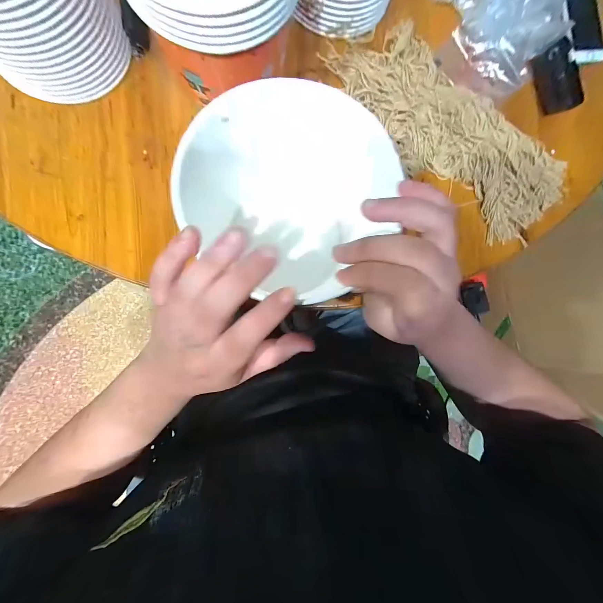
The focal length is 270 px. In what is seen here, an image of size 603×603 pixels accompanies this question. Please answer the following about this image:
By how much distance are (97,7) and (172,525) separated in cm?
54.1

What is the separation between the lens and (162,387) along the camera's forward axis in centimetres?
24.2

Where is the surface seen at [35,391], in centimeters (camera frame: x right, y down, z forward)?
(-100.5, 34.0, 101.9)

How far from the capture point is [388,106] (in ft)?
1.208

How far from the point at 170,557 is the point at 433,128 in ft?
1.737

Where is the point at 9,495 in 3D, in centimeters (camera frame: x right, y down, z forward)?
(-27.9, 18.5, 25.7)

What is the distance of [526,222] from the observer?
397 mm

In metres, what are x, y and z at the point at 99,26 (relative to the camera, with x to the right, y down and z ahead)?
(-0.243, -0.331, 0.324)

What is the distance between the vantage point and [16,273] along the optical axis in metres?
1.024

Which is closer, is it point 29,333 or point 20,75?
point 20,75

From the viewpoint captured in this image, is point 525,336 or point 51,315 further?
point 51,315

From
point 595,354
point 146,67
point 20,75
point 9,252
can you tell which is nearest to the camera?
point 20,75

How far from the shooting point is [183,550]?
185 millimetres

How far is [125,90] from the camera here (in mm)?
355

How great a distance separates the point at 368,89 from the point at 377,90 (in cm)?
1.3

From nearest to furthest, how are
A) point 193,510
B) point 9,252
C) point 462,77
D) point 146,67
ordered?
1. point 193,510
2. point 146,67
3. point 462,77
4. point 9,252

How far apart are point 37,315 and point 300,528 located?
4.278ft

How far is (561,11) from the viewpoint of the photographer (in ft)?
1.335

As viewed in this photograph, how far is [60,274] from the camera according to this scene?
3.422 feet

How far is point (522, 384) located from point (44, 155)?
633 millimetres

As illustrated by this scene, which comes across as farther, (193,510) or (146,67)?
(146,67)

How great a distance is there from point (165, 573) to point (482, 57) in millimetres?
688

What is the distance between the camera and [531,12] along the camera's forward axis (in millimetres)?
383
